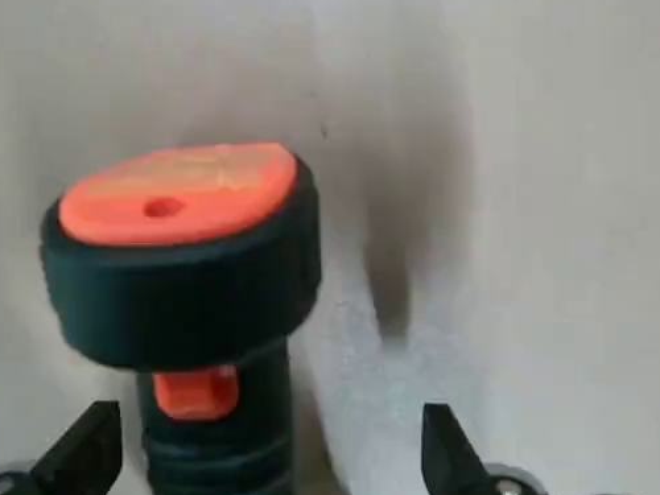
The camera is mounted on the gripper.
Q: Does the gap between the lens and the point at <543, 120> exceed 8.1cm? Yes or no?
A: Yes.
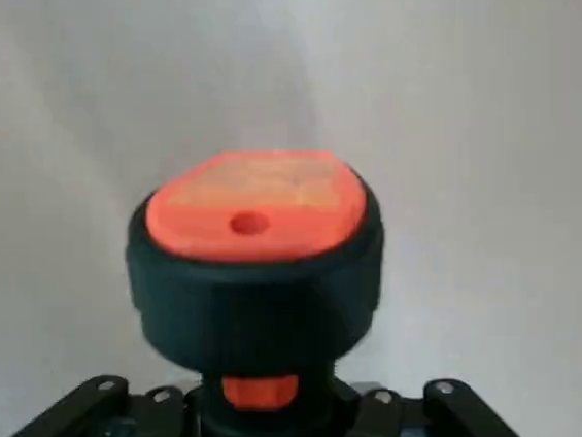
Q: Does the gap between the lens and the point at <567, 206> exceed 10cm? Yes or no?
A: Yes.
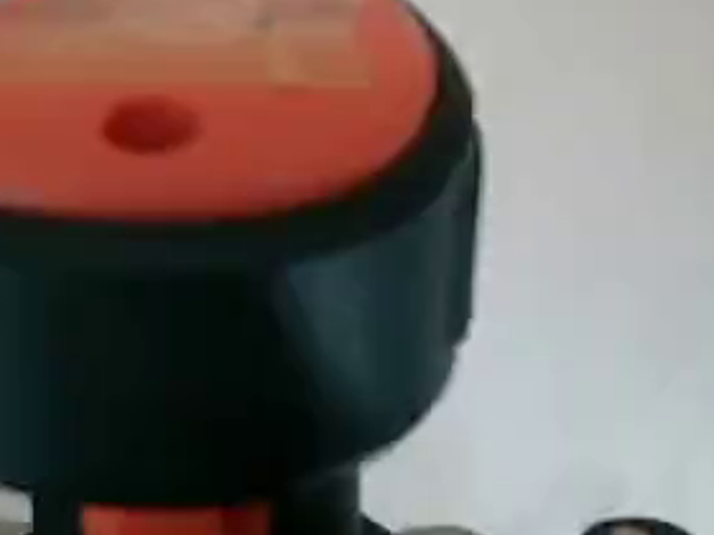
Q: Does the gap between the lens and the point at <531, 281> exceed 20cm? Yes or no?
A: Yes.
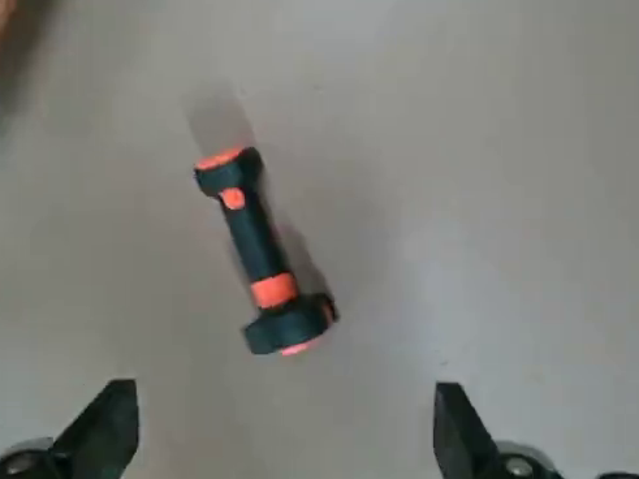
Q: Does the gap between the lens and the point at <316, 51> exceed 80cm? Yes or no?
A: No.
